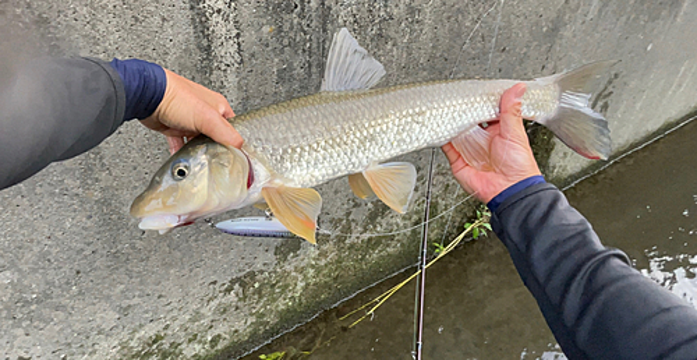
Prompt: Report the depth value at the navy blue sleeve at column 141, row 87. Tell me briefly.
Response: 0.509 m from the camera.

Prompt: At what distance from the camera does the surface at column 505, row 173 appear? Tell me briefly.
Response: Its depth is about 0.668 m.

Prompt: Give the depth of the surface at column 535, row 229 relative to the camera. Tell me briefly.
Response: The surface at column 535, row 229 sits about 0.590 m away.

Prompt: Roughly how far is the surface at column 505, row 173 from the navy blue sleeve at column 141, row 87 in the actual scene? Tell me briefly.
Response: It comes to 0.489 m.

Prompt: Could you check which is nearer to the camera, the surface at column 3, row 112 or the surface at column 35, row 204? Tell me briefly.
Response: The surface at column 3, row 112 is closer.

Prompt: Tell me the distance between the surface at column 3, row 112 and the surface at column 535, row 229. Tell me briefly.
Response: Roughly 0.575 m.

